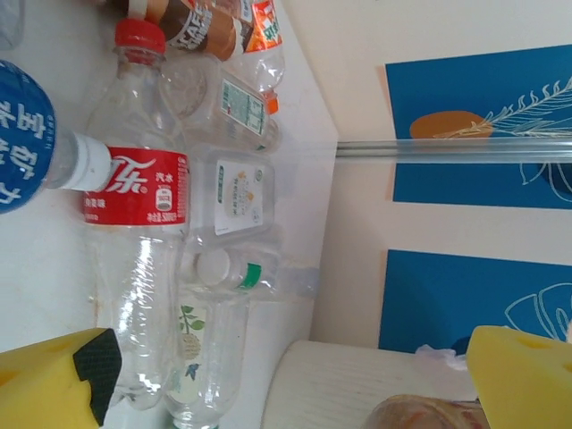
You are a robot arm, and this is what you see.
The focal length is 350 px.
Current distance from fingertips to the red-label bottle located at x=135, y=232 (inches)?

It measures 6in.

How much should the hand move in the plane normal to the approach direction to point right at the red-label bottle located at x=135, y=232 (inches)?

You'd move 4in to the left and 1in down.

